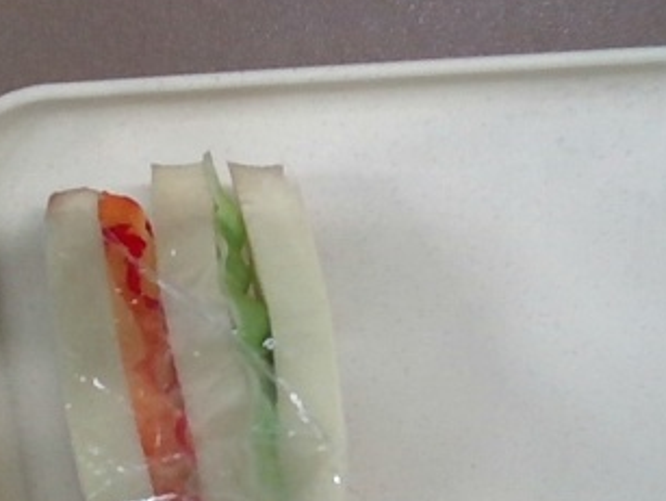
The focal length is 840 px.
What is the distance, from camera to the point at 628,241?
0.208 meters

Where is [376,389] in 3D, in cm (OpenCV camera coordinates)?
(1.1, 3.5, 21.0)

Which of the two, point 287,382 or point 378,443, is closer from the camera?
point 287,382

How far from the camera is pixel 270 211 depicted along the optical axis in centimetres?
14.7

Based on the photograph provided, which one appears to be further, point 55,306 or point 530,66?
point 530,66

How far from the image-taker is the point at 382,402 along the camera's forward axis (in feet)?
0.690

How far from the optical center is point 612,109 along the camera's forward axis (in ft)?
0.669

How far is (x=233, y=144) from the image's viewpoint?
20.0 cm

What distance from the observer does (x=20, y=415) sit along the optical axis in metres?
0.205

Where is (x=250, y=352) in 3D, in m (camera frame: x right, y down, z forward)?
(-0.013, 0.017, 0.134)

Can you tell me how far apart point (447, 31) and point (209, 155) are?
6.4 cm

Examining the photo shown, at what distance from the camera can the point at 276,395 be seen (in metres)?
0.133

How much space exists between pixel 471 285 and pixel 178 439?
10.0 centimetres

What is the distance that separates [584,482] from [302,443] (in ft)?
0.382

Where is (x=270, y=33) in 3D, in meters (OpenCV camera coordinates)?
(-0.015, -0.049, 0.200)

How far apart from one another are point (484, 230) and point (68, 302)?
0.346ft

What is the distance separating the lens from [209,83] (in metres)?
0.196

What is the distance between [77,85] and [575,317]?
0.430 feet

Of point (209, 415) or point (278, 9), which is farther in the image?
point (278, 9)

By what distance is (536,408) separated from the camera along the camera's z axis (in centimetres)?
21.3

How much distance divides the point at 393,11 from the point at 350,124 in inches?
1.05
